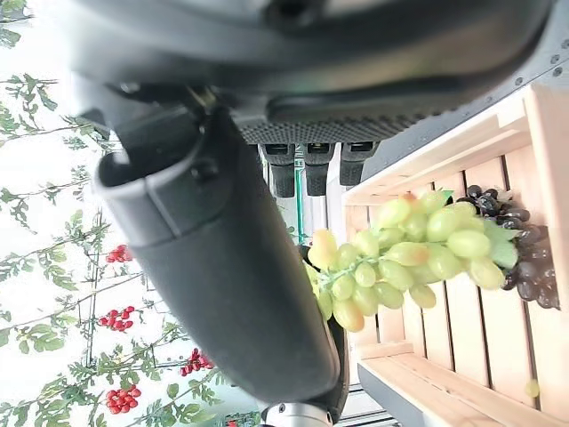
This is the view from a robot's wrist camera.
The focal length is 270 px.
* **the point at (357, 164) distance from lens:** 15.1 centimeters.
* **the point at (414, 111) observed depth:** 5.8 centimeters.
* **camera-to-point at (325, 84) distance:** 4.9 centimeters.
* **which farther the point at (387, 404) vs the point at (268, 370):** The point at (387, 404).
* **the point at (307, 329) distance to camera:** 7.6 centimeters.
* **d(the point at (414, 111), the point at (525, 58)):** 2.0 centimeters.
